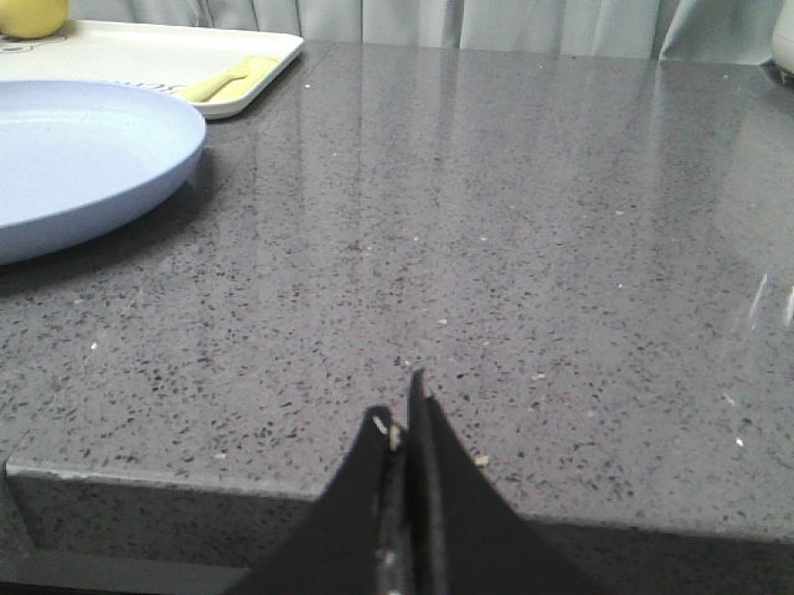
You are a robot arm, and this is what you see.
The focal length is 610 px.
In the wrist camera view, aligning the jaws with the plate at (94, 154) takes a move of 18.6 centimeters to the left and 1.3 centimeters up.
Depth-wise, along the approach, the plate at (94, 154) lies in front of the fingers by 27.9 centimeters.
